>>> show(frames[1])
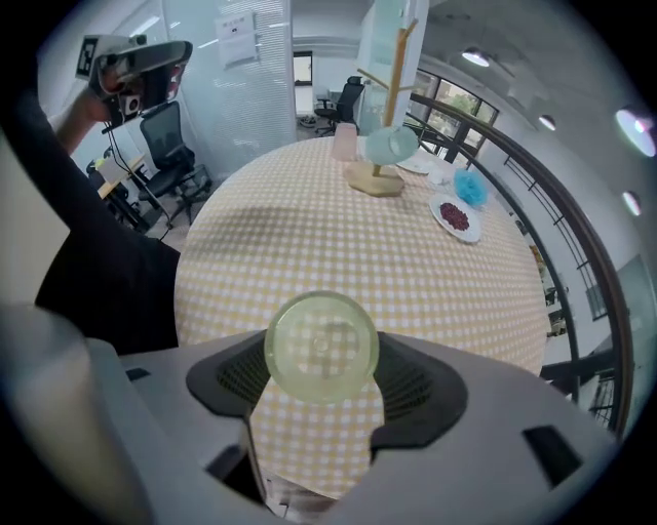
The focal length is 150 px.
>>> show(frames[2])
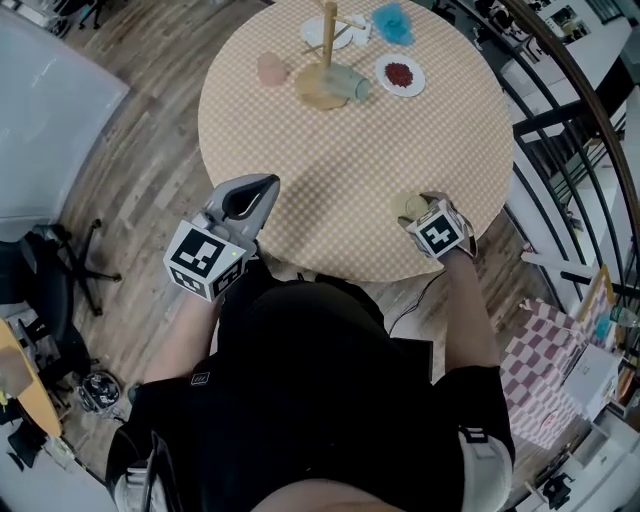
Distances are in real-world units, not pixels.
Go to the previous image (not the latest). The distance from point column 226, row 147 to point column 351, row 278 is two hundred ten centimetres.
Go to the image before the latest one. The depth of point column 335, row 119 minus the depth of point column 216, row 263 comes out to one hundred ninety-six centimetres.
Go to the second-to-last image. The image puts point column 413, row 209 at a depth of thirty-two centimetres.
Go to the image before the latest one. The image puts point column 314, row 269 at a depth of twenty-five centimetres.
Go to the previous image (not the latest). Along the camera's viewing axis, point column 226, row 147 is one hundred thirty-eight centimetres out.
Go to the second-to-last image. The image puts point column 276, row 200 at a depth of thirty-three centimetres.
